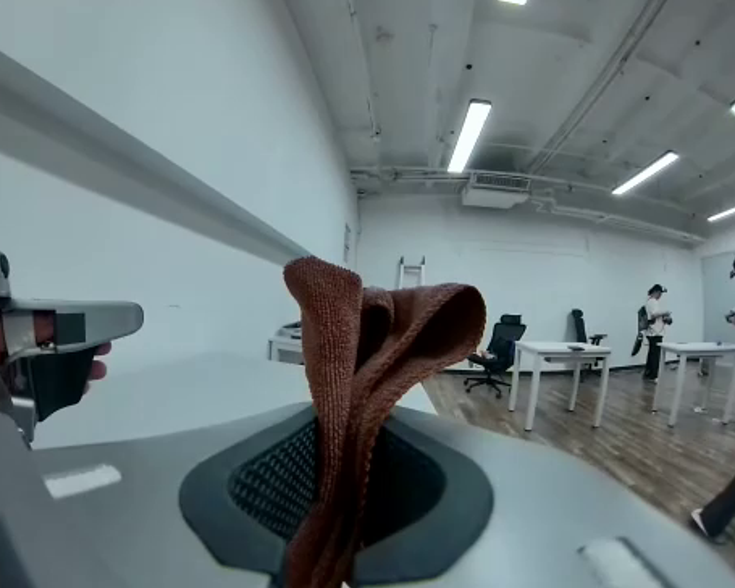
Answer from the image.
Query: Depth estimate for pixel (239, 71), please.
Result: I'd estimate 0.82 m.
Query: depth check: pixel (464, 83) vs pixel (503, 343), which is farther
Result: Pixel (503, 343) is more distant.
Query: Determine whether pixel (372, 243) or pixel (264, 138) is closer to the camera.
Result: That would be pixel (264, 138).
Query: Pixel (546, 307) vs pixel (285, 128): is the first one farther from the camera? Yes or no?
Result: Yes
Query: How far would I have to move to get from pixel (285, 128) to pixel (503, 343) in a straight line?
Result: My estimate is 3.31 m.
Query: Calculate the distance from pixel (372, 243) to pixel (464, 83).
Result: It's about 2.48 m.
